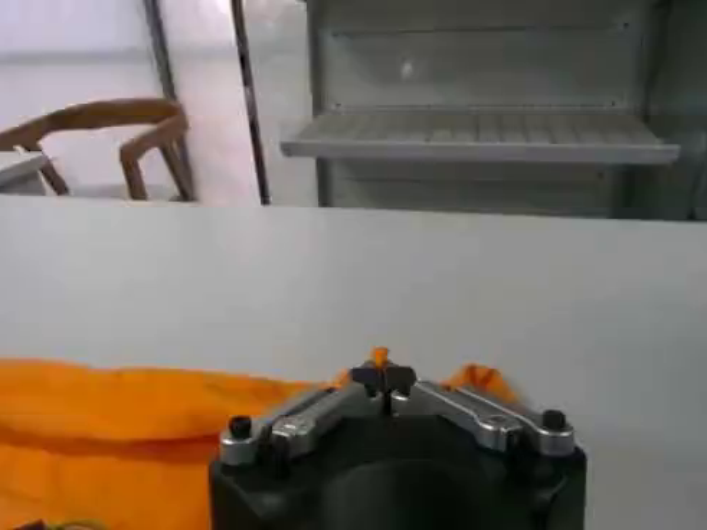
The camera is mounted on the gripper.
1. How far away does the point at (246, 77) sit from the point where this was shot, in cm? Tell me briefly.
The distance from the camera to the point at (246, 77) is 104.3 centimetres.
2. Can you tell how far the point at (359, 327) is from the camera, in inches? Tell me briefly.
The camera is separated from the point at (359, 327) by 15.4 inches.
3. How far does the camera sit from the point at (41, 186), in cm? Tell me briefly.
The depth of the point at (41, 186) is 100.8 centimetres.
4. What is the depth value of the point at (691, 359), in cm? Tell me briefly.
Seen from the camera, the point at (691, 359) lies at a depth of 33.1 centimetres.
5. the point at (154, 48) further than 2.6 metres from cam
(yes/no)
No.
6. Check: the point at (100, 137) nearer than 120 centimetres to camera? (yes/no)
No.
